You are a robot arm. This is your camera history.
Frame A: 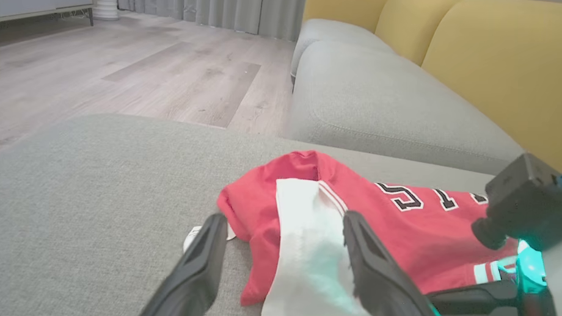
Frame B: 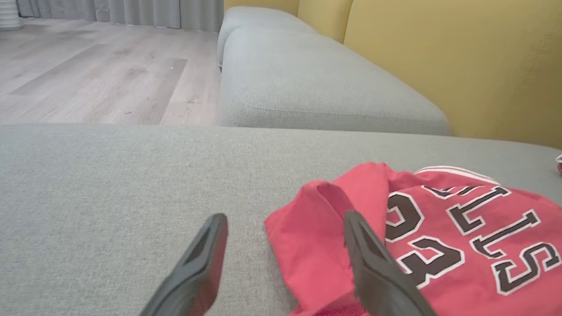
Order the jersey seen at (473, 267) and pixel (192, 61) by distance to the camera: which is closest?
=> The jersey seen at (473, 267) is closer to the camera.
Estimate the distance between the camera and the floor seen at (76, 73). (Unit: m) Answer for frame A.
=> Around 1.6 meters.
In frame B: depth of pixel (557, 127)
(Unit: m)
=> Roughly 0.7 meters from the viewpoint.
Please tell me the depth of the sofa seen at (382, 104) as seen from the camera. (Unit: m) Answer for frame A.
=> About 0.7 meters from the camera.
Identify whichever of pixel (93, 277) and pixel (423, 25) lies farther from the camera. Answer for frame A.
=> The more distant is pixel (423, 25).
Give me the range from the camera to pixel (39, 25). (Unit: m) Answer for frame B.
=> It's about 2.8 meters away.
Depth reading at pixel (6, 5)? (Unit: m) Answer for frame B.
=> Close to 2.5 meters.
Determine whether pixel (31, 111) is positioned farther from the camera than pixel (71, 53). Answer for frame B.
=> No.
